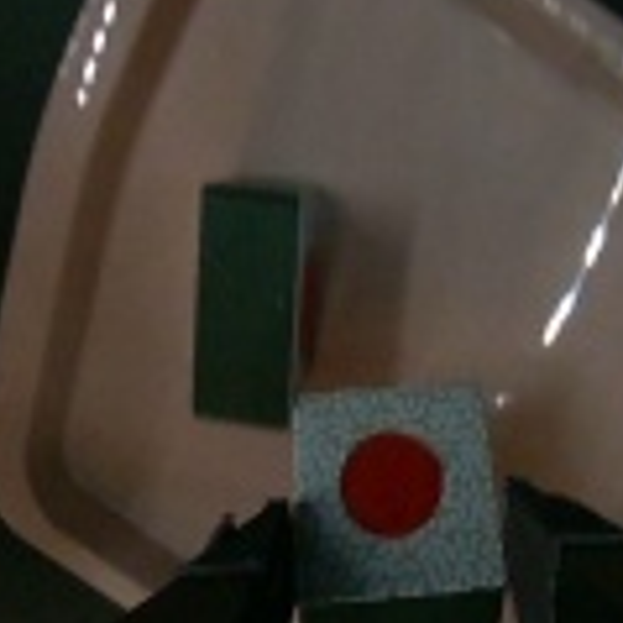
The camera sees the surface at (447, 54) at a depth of 196 millimetres.
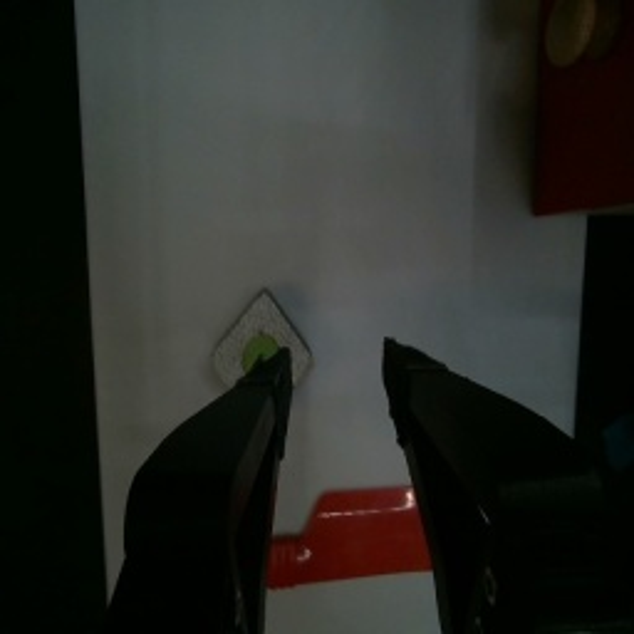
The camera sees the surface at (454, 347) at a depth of 203 millimetres.
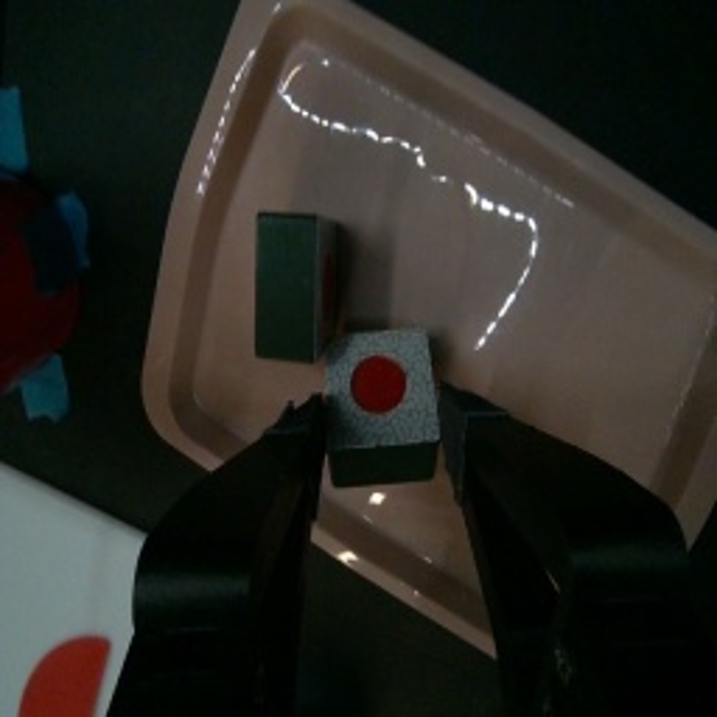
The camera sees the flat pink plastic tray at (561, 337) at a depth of 175 millimetres.
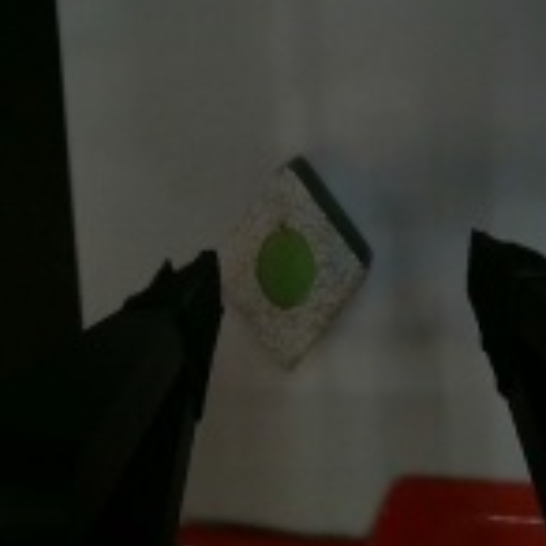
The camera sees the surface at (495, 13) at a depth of 155 millimetres.
